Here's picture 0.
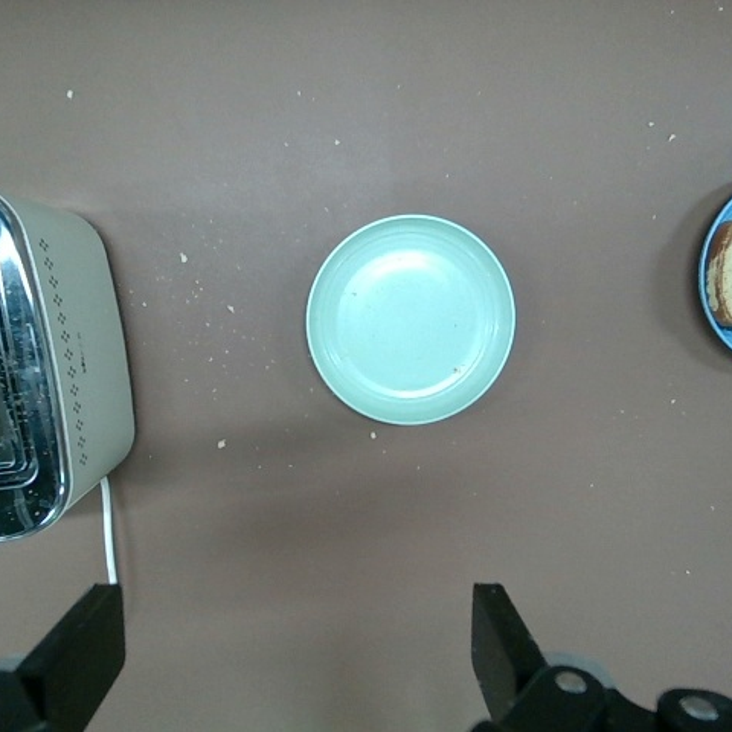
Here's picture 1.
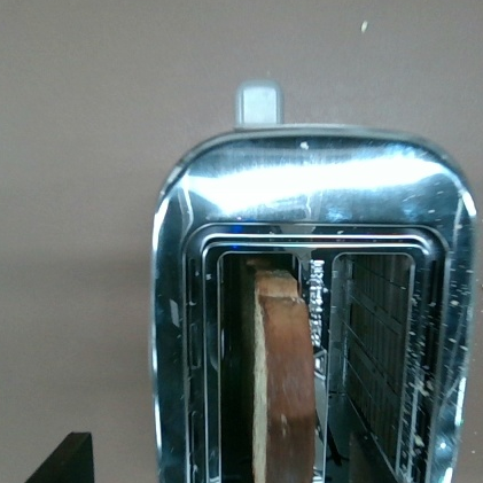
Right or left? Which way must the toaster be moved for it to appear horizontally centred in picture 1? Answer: left
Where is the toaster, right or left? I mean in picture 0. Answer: left
